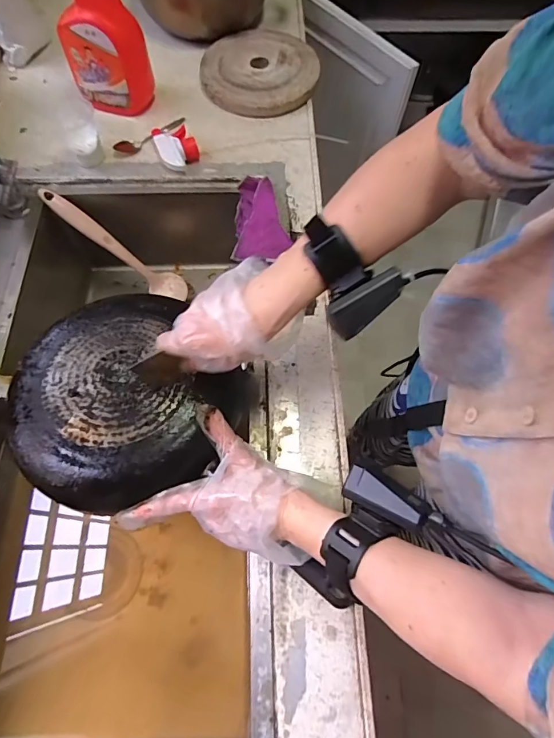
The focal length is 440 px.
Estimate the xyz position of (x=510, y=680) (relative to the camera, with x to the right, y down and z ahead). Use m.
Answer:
(0.135, 0.179, 0.266)

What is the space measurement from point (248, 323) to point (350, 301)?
0.089 m

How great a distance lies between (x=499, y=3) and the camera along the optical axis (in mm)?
1107

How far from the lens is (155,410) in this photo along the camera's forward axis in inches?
17.55

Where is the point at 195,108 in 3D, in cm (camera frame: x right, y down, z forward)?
(-14.4, -45.8, 72.9)

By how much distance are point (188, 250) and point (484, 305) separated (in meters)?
0.602

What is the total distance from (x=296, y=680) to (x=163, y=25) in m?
1.054

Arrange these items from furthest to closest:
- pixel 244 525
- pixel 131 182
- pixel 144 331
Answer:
pixel 131 182, pixel 144 331, pixel 244 525

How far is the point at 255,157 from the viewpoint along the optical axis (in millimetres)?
689

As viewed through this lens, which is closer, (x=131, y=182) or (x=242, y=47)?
(x=131, y=182)

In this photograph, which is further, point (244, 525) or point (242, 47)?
point (242, 47)

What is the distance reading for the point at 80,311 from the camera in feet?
1.668

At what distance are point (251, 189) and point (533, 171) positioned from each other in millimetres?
445

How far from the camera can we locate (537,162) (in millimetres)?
262

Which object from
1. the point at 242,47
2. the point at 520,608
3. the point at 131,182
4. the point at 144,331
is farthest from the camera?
the point at 242,47

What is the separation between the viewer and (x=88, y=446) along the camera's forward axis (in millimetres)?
426

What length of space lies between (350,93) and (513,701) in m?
1.265

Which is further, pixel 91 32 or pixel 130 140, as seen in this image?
pixel 130 140

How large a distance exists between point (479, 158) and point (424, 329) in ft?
0.392

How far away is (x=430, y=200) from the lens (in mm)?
336

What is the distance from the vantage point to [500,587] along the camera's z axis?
0.318 metres

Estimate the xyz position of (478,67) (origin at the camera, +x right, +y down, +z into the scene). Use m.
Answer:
(0.131, -0.198, 0.273)

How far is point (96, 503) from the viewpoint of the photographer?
434mm
